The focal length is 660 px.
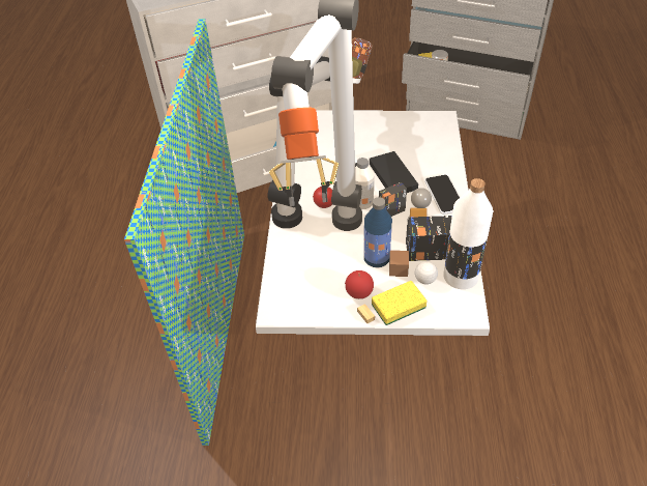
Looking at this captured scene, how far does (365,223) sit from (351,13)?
0.508m

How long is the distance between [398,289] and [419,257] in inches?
5.18

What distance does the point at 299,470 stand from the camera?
1.940 meters

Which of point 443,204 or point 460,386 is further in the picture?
point 460,386

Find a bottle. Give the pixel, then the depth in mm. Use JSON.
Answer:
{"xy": [365, 181], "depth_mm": 1737}

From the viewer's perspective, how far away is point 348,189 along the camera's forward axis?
65.31 inches

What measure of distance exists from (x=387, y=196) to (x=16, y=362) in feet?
4.561

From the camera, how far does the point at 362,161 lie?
1726 mm

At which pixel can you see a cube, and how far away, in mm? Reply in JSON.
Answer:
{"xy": [399, 263], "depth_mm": 1613}

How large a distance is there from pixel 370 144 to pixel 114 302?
3.588ft

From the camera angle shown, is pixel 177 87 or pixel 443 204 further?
pixel 443 204

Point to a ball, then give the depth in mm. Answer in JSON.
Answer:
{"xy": [425, 273], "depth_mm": 1585}

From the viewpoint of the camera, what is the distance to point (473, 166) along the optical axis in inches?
111.03

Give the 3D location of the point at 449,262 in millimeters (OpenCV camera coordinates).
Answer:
(302, 47, 1571)

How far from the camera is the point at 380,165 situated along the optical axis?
74.69 inches

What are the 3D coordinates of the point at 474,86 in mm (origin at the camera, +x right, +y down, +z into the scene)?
(594, -614, 2573)

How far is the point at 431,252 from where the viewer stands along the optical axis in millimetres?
1654

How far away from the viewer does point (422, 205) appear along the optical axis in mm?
1772

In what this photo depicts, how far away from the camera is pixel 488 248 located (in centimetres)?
250.0
